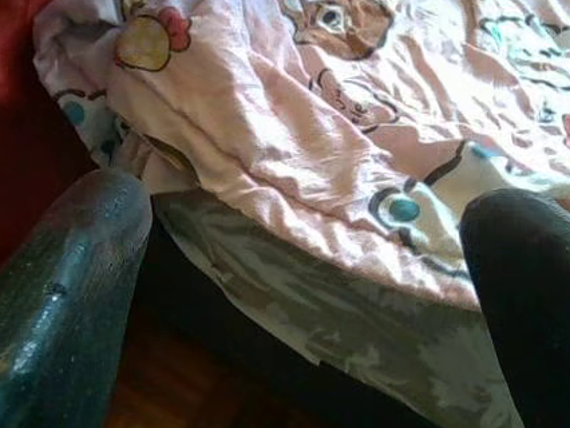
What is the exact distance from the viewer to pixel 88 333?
0.070 meters

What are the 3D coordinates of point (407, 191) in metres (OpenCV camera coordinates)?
(0.111, -0.021, 0.493)

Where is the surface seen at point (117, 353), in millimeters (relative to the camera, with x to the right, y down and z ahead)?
(-27, 22, 86)

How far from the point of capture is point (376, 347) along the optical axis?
0.597 meters

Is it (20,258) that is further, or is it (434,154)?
(434,154)

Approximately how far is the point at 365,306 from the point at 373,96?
0.237 meters

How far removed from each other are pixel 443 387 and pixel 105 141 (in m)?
0.454

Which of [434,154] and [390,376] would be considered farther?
[390,376]

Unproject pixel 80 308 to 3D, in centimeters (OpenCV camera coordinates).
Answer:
(-2.5, 1.2, 6.7)

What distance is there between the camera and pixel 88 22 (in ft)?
1.886

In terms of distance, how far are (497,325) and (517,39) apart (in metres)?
0.801

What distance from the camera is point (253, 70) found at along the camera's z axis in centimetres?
55.9

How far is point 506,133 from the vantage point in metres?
0.629

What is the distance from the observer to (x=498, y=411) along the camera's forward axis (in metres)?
0.567

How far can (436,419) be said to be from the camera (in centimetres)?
63.2

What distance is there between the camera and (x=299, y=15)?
0.710 m

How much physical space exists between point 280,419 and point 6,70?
1.983 feet

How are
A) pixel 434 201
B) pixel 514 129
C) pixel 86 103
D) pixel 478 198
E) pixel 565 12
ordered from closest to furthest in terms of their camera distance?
1. pixel 478 198
2. pixel 434 201
3. pixel 86 103
4. pixel 514 129
5. pixel 565 12

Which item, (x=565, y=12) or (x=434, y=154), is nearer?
(x=434, y=154)

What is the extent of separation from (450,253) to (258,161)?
0.613 ft

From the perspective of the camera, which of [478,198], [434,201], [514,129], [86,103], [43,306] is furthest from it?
[514,129]

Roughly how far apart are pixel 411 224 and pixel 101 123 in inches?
13.74

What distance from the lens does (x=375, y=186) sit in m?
0.496
